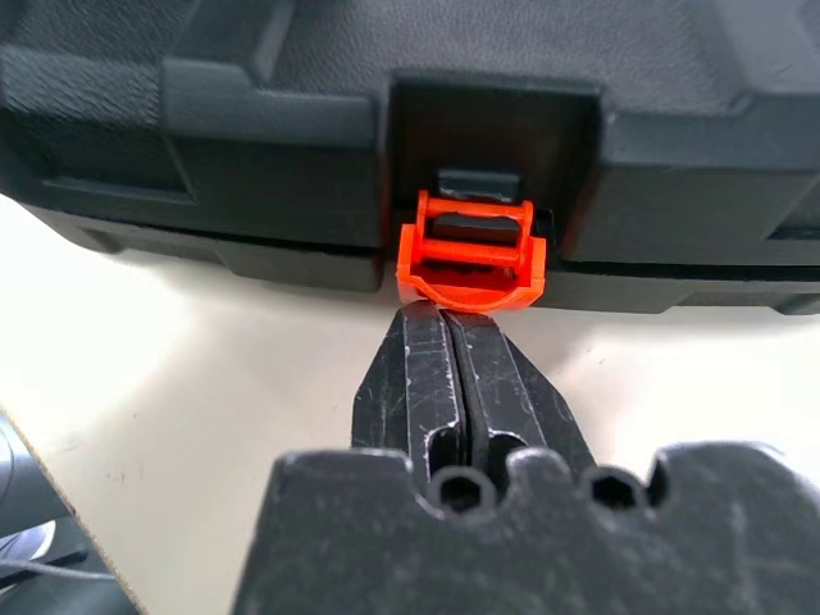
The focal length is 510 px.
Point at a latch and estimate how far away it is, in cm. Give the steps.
Location: (470, 253)
Edges: (399, 247), (546, 261)
Size in the image = sqrt((546 - 399)^2 + (261 - 247)^2) = 148 px
True size ≈ 2.9 cm
Depth = focal length * true size / size in the image = 510 * 2.9 / 148 = 10.0 cm
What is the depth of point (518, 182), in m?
0.098
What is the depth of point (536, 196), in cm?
10.1
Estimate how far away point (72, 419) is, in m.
0.122
